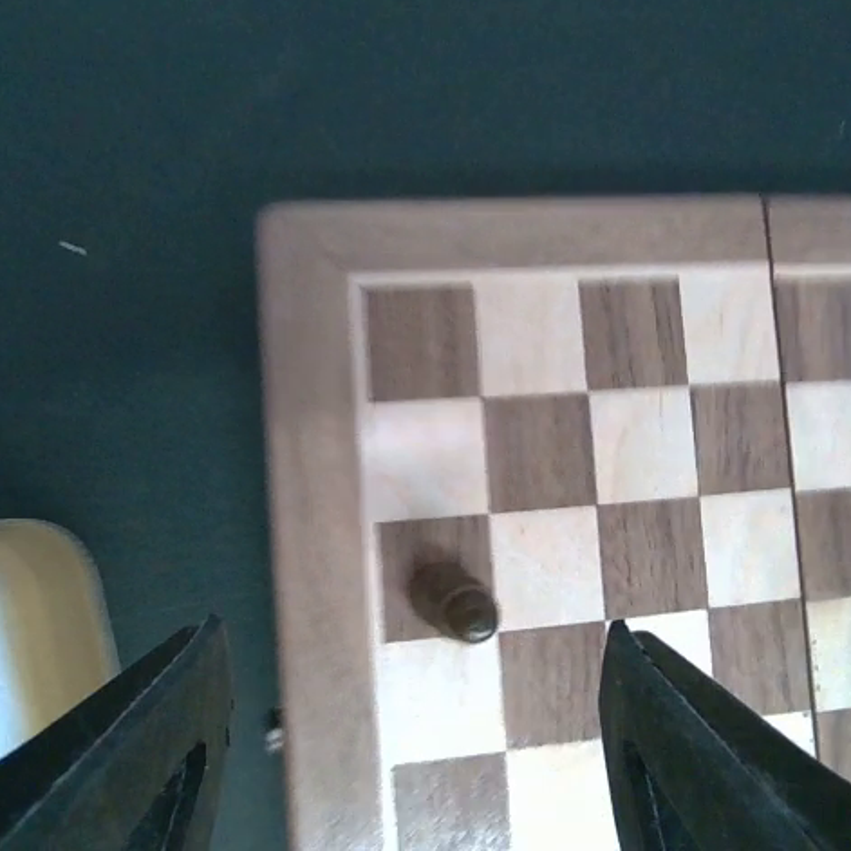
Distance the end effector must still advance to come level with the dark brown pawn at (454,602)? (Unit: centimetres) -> That'd be 4.3 cm.
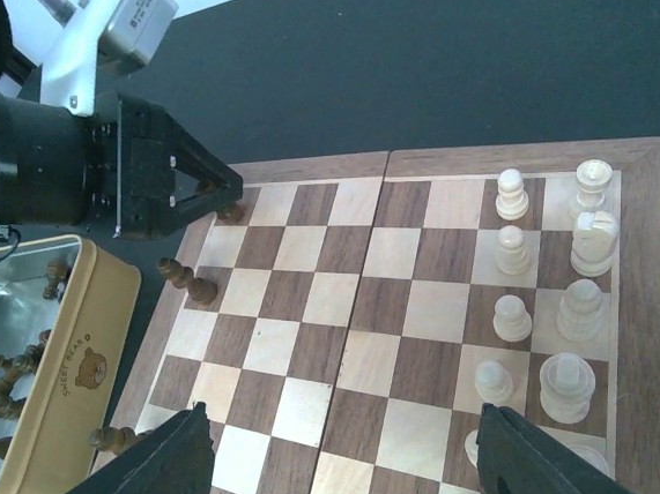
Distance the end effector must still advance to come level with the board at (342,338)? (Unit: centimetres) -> That'd be 12.6 cm.
